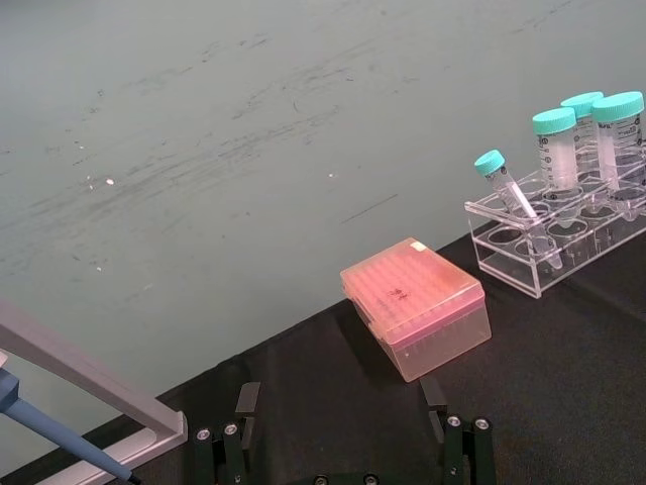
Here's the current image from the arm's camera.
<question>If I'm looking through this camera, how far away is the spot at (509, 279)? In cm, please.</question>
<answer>36.5 centimetres.</answer>
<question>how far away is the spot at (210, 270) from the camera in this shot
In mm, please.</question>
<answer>676 millimetres.</answer>
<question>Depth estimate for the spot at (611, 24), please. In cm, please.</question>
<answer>77.9 centimetres.</answer>
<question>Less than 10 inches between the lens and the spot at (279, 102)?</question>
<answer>No.</answer>
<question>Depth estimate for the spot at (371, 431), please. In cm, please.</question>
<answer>28.0 centimetres.</answer>
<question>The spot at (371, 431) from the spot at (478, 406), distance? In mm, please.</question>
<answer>76 millimetres.</answer>
